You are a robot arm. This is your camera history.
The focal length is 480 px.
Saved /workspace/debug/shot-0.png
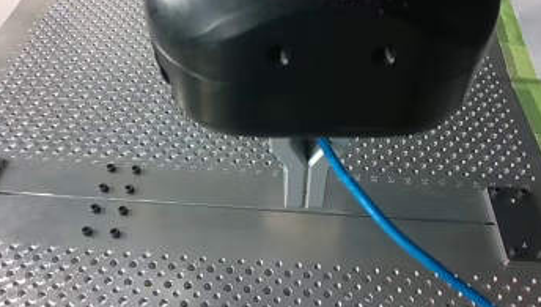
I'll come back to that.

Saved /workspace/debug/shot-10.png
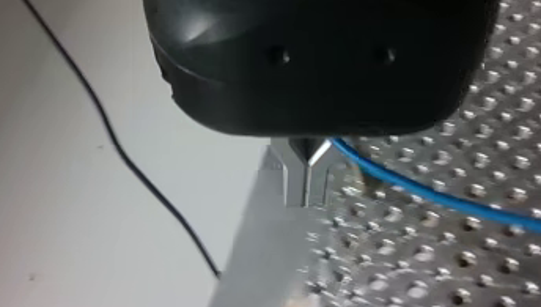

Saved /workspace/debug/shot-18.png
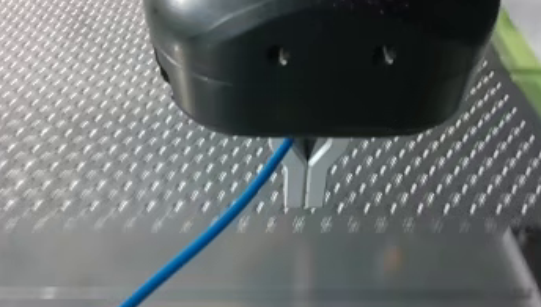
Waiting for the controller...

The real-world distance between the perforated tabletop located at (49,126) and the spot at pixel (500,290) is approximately 0.368 meters.
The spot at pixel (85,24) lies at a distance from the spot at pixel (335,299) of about 0.422 meters.
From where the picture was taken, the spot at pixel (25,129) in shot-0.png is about 0.618 meters away.
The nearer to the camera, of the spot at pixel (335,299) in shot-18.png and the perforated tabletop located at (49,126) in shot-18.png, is the spot at pixel (335,299) in shot-18.png.
